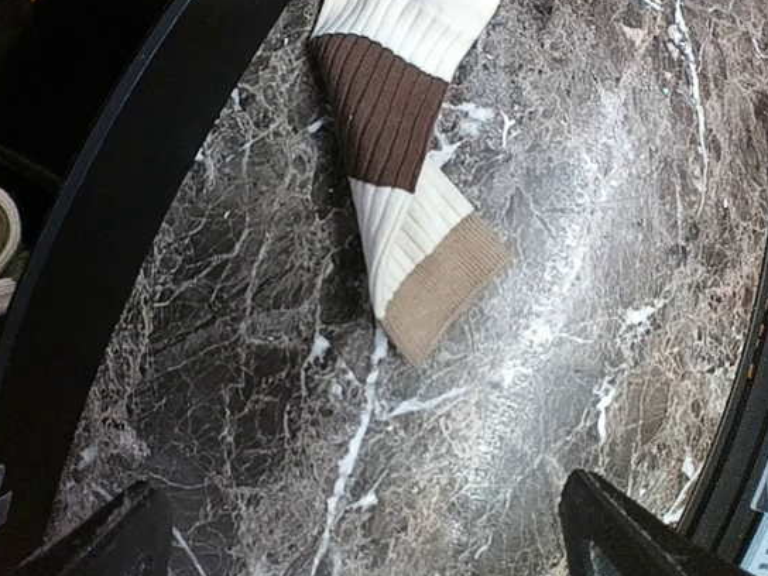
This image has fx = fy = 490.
side-to-side offset of the cream-and-brown ribbed sock located at (x=401, y=19) from fingertips
(Unit: inches) Use a full sentence.
Measured left/right from the fingertips, the cream-and-brown ribbed sock located at (x=401, y=19) sits 0.7 in to the right.
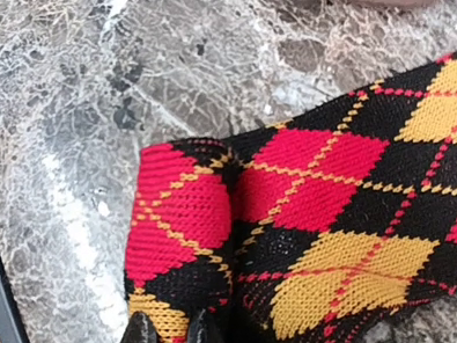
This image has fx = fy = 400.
side-to-side offset of the argyle sock located at (x=323, y=223) from fingertips
(Unit: inches) Use a full sentence.
Measured left/right from the fingertips, the argyle sock located at (x=323, y=223) sits 1.7 in to the right.
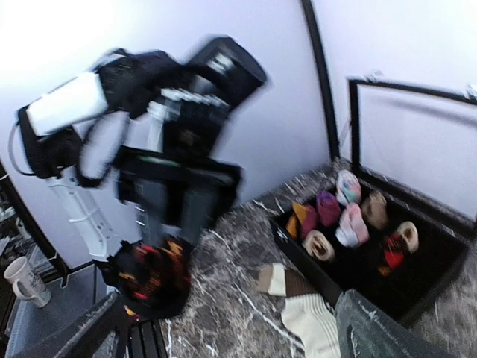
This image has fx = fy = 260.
side-to-side offset of the cream sock located at (x=307, y=317) from fingertips
(Unit: inches) Use a full sentence.
Measured left/right from the fingertips, the cream sock located at (x=307, y=317) sits 5.1 in to the right.
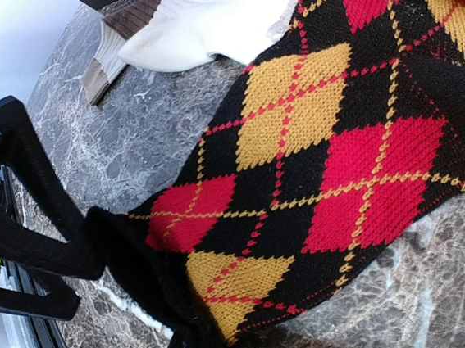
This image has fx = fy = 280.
side-to-side offset of the argyle sock located at (x=332, y=145) from fingertips
(Unit: inches) Use a full sentence.
Measured left/right from the fingertips, the argyle sock located at (x=332, y=145) sits 1.6 in to the right.
